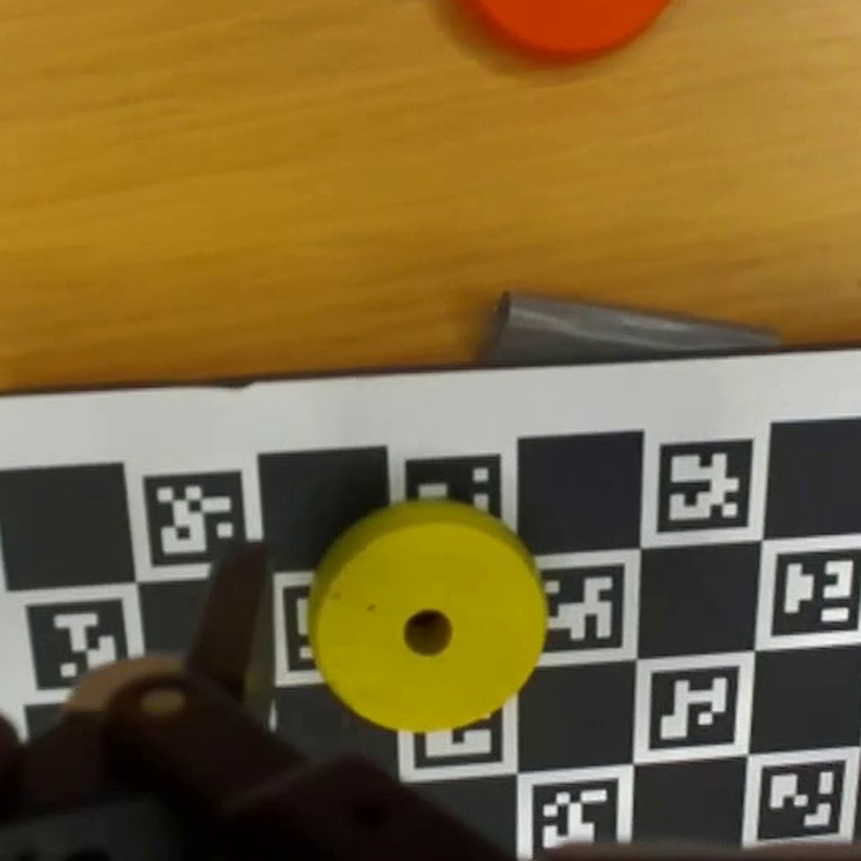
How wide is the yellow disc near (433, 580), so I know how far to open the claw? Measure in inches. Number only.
1.4
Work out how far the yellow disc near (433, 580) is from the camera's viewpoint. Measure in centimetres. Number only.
17.8
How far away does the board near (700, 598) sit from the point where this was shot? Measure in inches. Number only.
7.6
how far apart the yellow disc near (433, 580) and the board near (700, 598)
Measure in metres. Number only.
0.047
